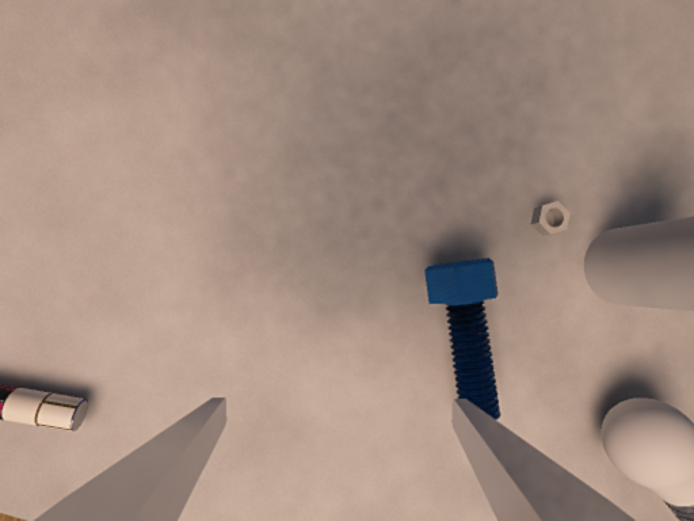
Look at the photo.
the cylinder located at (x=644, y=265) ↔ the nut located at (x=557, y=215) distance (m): 0.050
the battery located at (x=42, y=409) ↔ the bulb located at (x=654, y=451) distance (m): 0.277
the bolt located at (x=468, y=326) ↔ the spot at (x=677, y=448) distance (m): 0.107
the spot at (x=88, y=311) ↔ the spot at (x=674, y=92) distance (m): 0.340
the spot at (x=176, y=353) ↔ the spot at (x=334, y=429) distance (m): 0.087
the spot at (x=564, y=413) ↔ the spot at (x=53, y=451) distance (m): 0.259
